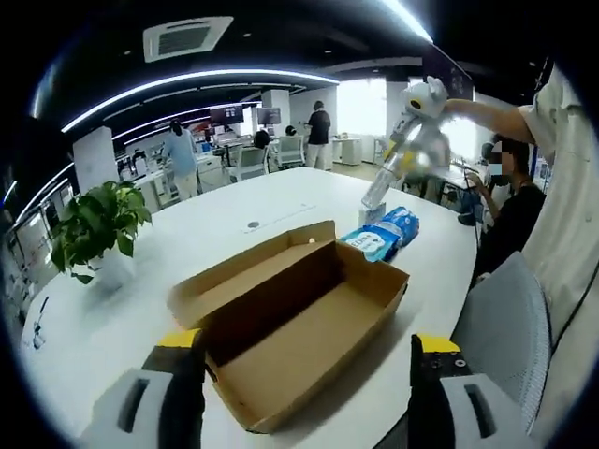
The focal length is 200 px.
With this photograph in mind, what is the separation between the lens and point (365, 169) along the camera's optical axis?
426.6cm

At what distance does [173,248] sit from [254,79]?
206.34 inches

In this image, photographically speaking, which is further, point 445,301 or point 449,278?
point 449,278

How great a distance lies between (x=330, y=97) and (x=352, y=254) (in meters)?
5.879

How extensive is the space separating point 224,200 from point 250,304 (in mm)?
697

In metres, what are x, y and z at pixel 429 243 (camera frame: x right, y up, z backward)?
(0.347, 0.000, -0.494)

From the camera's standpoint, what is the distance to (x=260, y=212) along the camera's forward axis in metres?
0.690

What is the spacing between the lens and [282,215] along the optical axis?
66.2 cm

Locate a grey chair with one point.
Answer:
[510, 323]

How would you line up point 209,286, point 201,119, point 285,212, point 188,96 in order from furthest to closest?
point 201,119
point 188,96
point 285,212
point 209,286

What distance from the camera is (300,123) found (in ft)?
17.754

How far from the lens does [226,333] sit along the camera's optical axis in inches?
9.93

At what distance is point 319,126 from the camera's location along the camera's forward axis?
10.140 feet

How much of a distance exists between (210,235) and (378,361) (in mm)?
571

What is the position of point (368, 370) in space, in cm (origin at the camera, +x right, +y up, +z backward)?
(8.6, -18.5, -23.4)

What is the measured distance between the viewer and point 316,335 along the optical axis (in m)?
0.292

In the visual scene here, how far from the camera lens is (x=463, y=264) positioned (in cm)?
41.0

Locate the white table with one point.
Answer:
[122, 318]

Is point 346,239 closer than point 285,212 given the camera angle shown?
Yes

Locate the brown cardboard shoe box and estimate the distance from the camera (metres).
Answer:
[299,327], 0.305 metres

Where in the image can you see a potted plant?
(98, 225)
